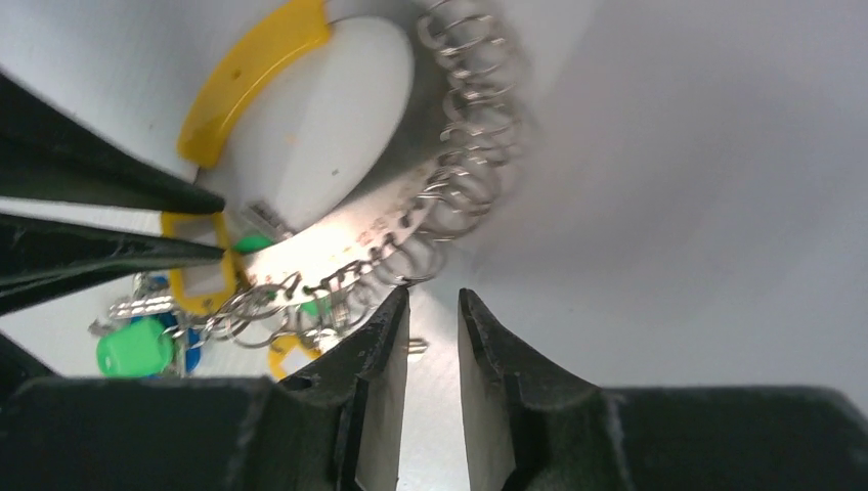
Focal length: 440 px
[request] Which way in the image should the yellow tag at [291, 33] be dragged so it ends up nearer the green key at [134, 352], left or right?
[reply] Left
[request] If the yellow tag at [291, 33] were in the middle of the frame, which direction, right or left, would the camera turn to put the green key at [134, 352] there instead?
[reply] Left
